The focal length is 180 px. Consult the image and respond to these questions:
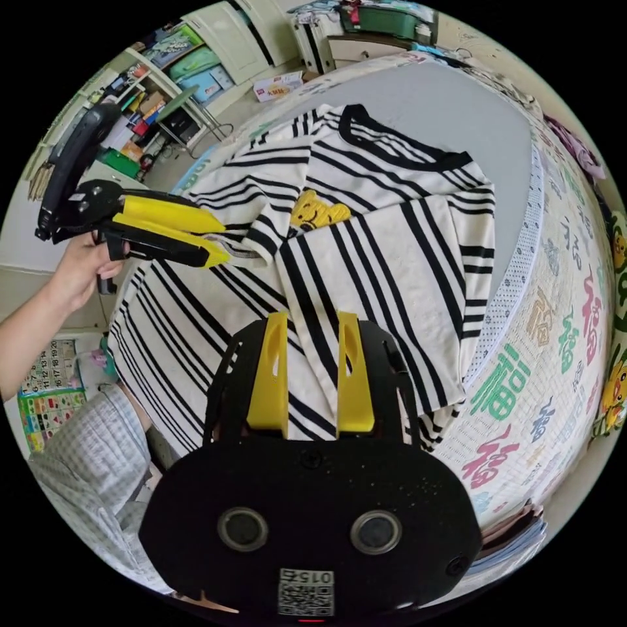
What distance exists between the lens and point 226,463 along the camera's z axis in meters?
0.042

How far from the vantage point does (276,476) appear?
0.133 feet

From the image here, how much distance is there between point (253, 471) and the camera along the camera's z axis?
4.1cm

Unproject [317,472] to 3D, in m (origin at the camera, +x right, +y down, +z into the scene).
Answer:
(0.000, 0.043, 0.042)

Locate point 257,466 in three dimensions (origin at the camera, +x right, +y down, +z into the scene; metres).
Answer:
(-0.017, 0.043, 0.042)

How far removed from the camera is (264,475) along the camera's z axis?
1.59 inches

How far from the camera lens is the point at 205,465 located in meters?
0.040

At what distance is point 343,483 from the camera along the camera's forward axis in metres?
0.039

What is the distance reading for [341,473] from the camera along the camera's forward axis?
4.1 cm

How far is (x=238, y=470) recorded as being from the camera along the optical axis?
0.134 ft

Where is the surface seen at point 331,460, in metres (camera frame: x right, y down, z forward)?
(0.005, 0.041, 0.045)

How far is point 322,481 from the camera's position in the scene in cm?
4.0
